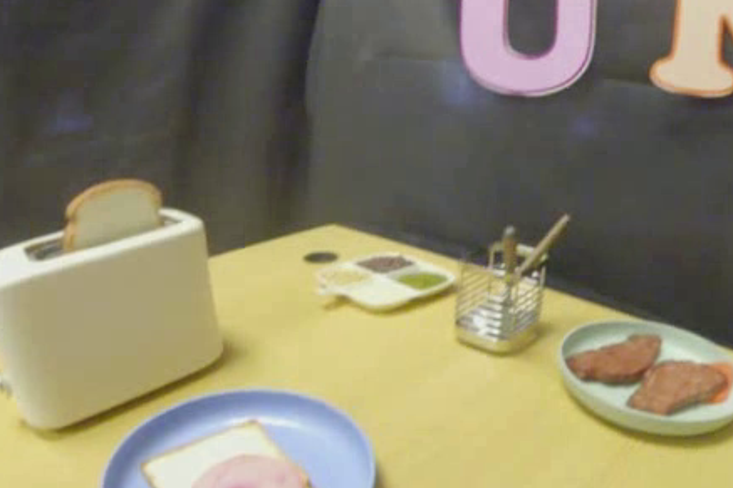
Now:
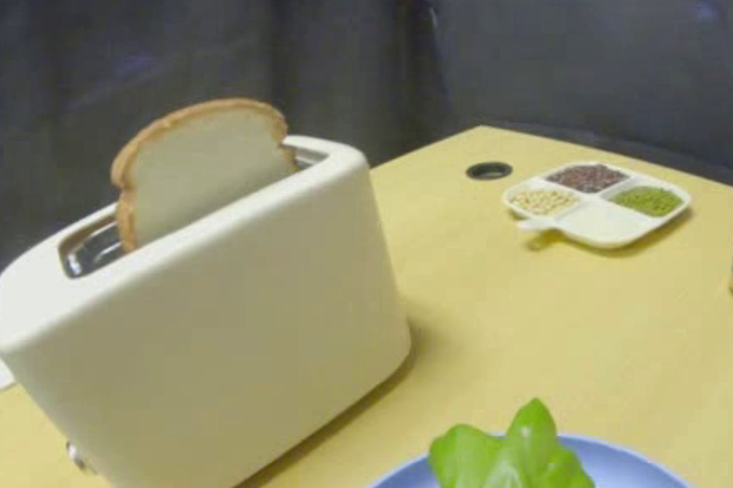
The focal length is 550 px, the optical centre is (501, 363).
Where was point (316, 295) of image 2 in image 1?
[161, 303]
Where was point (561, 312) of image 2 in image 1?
[326, 345]
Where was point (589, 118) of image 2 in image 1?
[412, 221]
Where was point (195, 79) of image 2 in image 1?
[118, 160]
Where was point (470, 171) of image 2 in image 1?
[307, 256]
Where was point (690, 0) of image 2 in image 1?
[499, 118]
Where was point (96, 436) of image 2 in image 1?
[21, 363]
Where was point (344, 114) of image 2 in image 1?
[229, 208]
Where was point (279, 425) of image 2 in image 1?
[127, 382]
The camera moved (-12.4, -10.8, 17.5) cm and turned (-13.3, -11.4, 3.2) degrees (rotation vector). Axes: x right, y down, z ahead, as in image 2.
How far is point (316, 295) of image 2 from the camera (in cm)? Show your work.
Same point in image 1: (161, 303)
Lens distortion: too large to triangulate
Depth by eye ≈ 27.1 cm
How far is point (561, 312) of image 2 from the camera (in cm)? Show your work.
Same point in image 1: (326, 345)
Lens distortion: too large to triangulate
Depth by eye ≈ 41.2 cm
